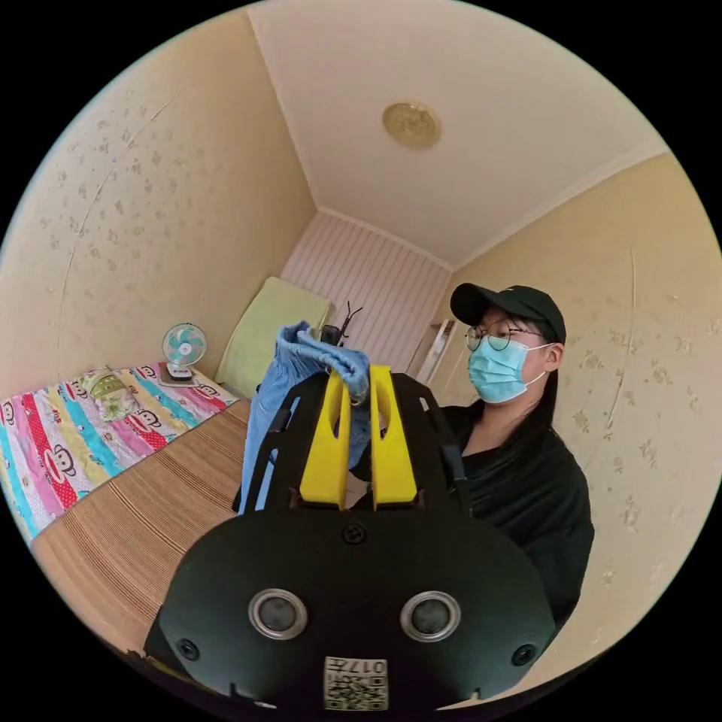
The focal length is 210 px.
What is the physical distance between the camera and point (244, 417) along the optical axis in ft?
5.234
